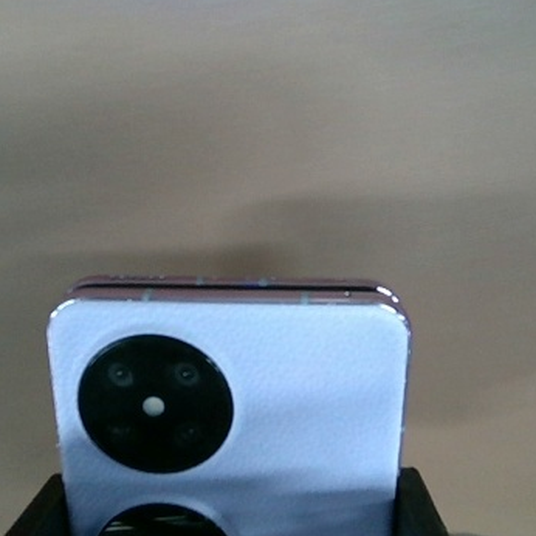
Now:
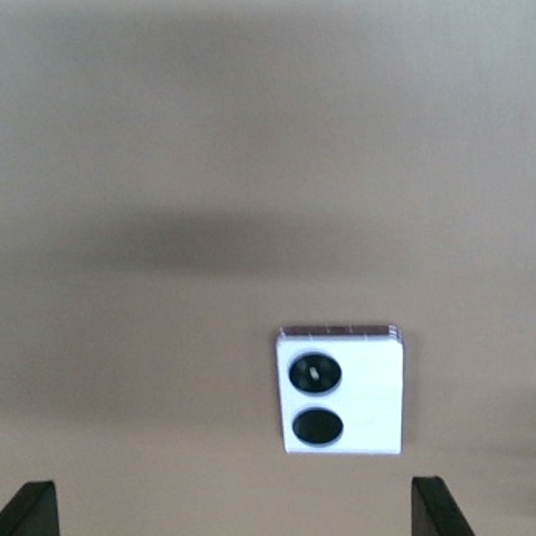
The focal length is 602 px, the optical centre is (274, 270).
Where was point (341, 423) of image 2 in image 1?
out of view
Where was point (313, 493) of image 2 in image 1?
out of view
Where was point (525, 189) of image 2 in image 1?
out of view
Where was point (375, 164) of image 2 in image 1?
out of view
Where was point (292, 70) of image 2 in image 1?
out of view
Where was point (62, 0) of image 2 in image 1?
out of view
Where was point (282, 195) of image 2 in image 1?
out of view
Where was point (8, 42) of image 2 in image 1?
out of view
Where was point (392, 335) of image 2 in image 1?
out of view
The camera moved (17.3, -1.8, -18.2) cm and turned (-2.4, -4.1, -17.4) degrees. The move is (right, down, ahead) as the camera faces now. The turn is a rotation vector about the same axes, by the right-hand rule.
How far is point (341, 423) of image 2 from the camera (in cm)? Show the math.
Match in image 1: out of view, so can't triangulate
Depth: about 37.4 cm
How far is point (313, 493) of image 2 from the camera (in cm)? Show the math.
Match in image 1: out of view, so can't triangulate
Depth: about 41.5 cm
